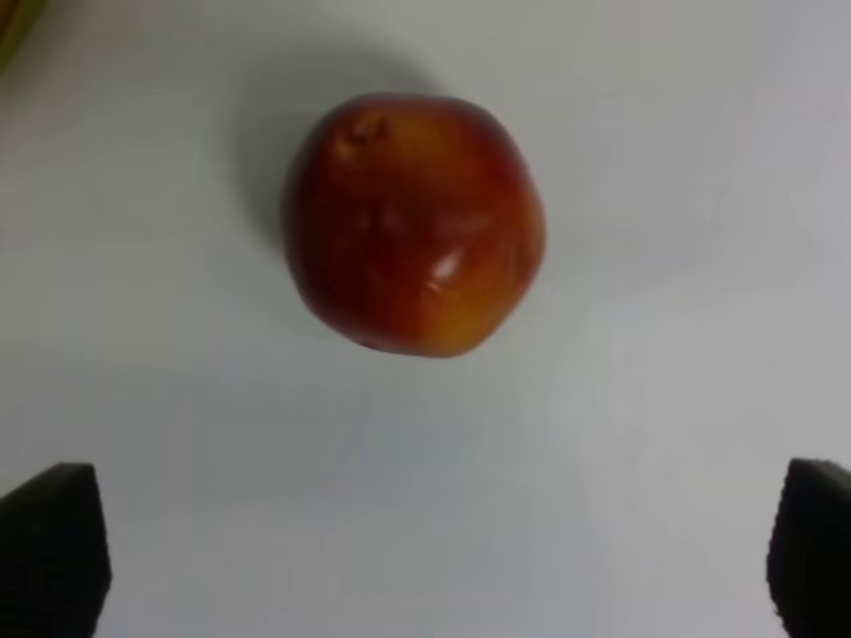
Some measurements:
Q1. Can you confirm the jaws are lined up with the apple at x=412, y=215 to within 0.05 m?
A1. yes

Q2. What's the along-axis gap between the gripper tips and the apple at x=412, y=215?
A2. ~8.9 cm

